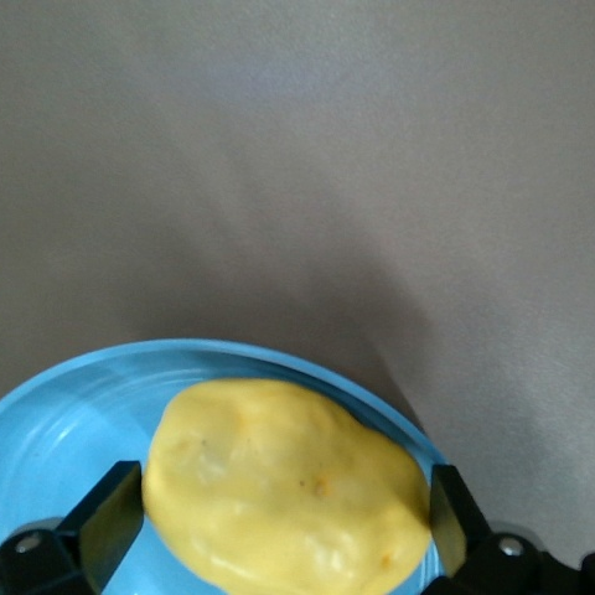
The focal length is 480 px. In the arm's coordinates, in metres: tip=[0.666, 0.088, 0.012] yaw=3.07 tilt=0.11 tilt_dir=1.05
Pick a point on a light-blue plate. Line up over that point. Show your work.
Light-blue plate: at (35, 471)
Where the gripper would land: (291, 474)
Error right in the picture ≈ -0.094 m
Error up in the picture ≈ -0.003 m
Picture right, in the arm's axes = (cos(yaw), sin(yaw)) = (cos(3.07), sin(3.07)) = (-0.997, 0.072)
Picture up, in the arm's axes = (-sin(yaw), cos(yaw)) = (-0.072, -0.997)
Move = error right × picture right + error up × picture up = -0.094 × (-0.997, 0.072) + (-0.003) × (-0.072, -0.997) = (0.094, -0.004) m
Target = tip + move = (0.666, 0.088) + (0.094, -0.004) = (0.760, 0.084) m
Length of the move = √(0.094² + (-0.004)²) = 0.094 m
Lined up before the move (within 0.02 m)? 0.094 ≥ 0.02, so no
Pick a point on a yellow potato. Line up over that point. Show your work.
Yellow potato: at (290, 490)
Where the gripper would land: (291, 474)
Error right in the picture ≈ 0.004 m
Error up in the picture ≈ 0.018 m (measured in the arm's xy plane; from this camera angle, the point appears below the landing spot)
Picture right, in the arm's axes = (cos(yaw), sin(yaw)) = (cos(3.07), sin(3.07)) = (-0.997, 0.072)
Picture up, in the arm's axes = (-sin(yaw), cos(yaw)) = (-0.072, -0.997)
Move = error right × picture right + error up × picture up = 0.004 × (-0.997, 0.072) + 0.018 × (-0.072, -0.997) = (-0.005, -0.018) m
Target = tip + move = (0.666, 0.088) + (-0.005, -0.018) = (0.661, 0.070) m
Length of the move = √((-0.005)² + (-0.018)²) = 0.019 m
Lined up before the move (within 0.02 m)? 0.019 < 0.02, so yes
